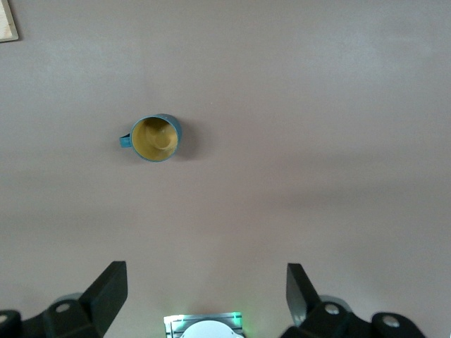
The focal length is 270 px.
- Is the cup left or right of the robot hand?
1) right
2) left
- 2)
- Is the handle left or right of the robot hand?
1) left
2) right
- 1)
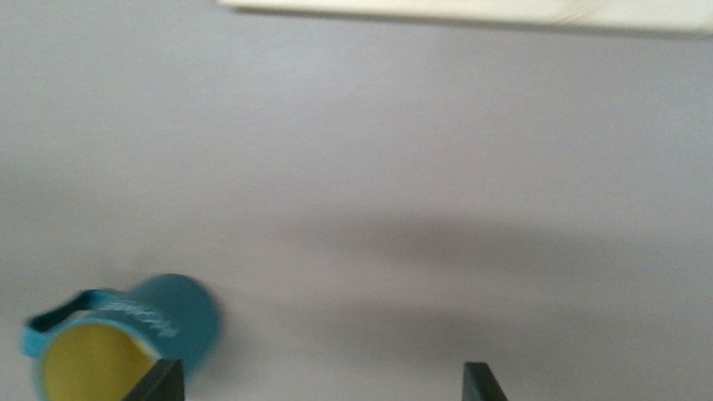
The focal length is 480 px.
- Is the cup left or right of the robot hand?
1) left
2) right
- 1)
- Is the handle at pixel <39, 326> left or right of the robot hand?
1) right
2) left
- 2)
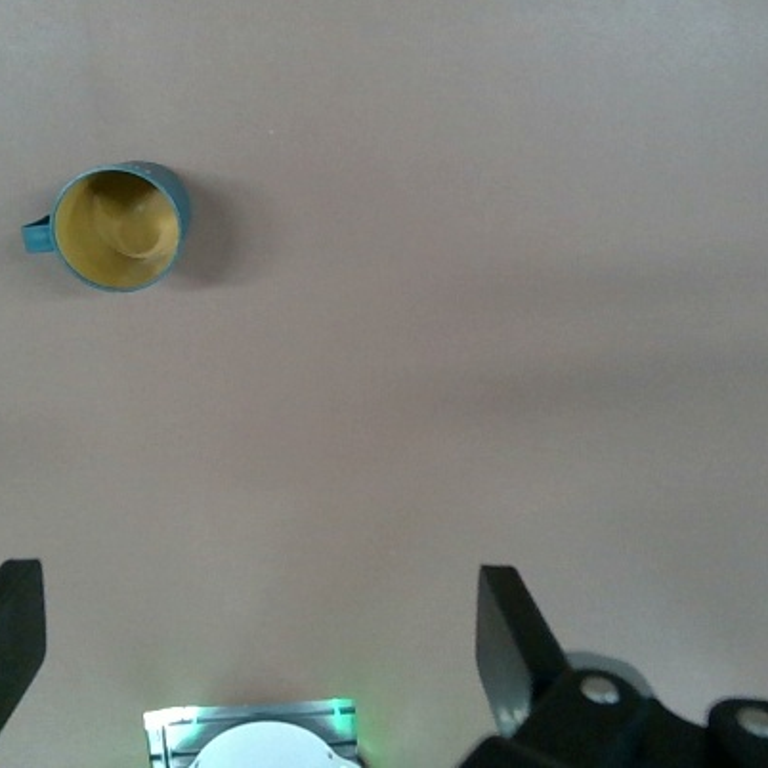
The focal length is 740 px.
- Is the handle left or right of the robot hand?
1) left
2) right
- 1)
- Is the cup left or right of the robot hand?
1) right
2) left
- 2)
